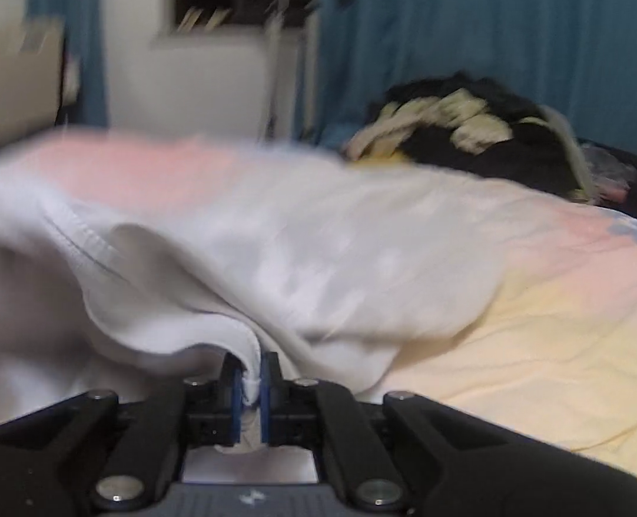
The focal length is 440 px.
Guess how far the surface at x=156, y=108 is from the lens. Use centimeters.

about 177.2 centimeters

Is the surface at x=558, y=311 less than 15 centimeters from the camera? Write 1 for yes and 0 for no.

0

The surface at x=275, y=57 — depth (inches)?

about 49.9 inches

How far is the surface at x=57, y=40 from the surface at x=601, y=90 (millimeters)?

about 1947 millimeters

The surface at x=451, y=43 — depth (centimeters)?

about 143.5 centimeters

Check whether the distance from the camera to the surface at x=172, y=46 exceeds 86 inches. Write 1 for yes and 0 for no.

0

